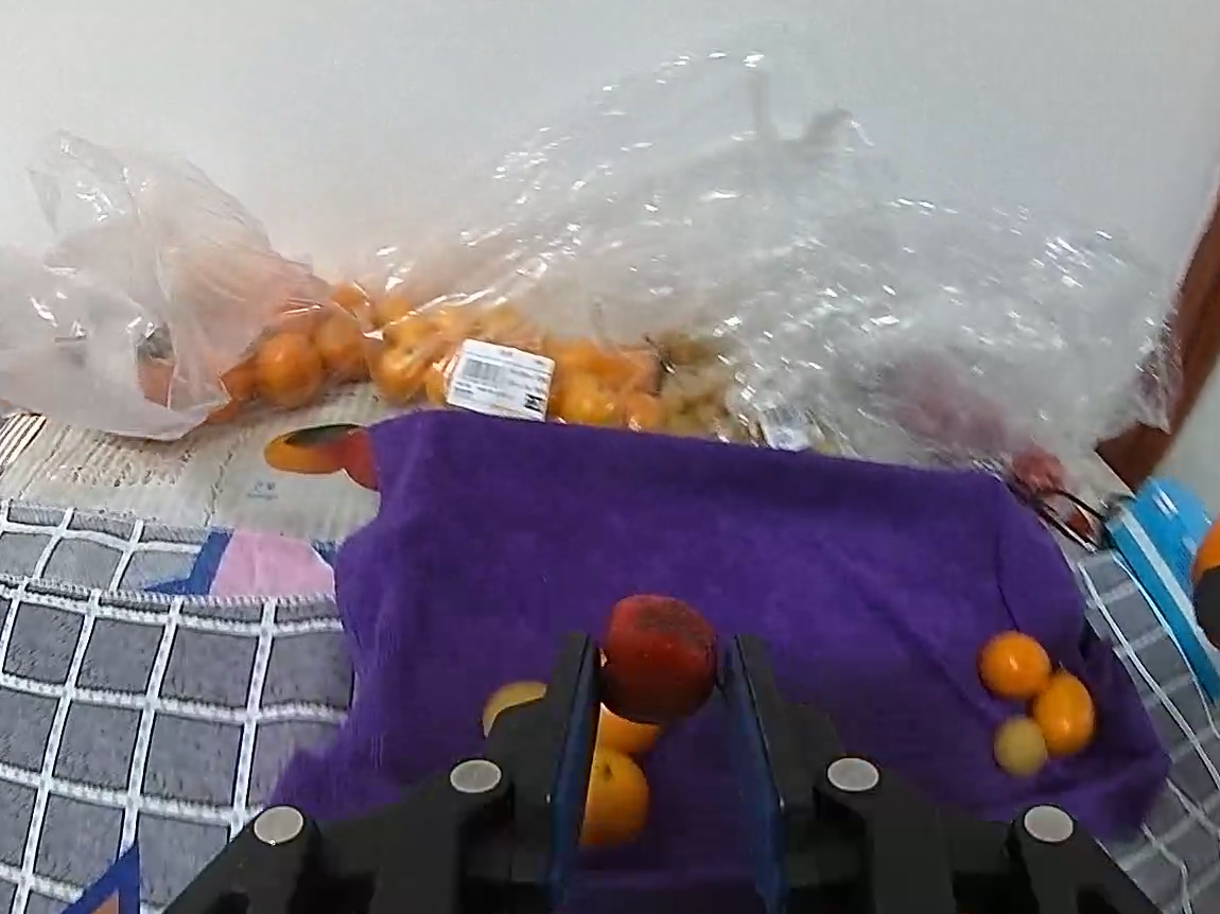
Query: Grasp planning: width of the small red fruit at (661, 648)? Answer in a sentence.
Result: The real width of the small red fruit at (661, 648) is roughly 2.0 centimeters.
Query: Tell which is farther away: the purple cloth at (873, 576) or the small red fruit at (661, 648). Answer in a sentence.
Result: Measured from the camera, the farther of the purple cloth at (873, 576) and the small red fruit at (661, 648) is the purple cloth.
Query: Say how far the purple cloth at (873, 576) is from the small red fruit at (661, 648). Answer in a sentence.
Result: The direct distance between the purple cloth at (873, 576) and the small red fruit at (661, 648) works out to 23.4 centimeters.
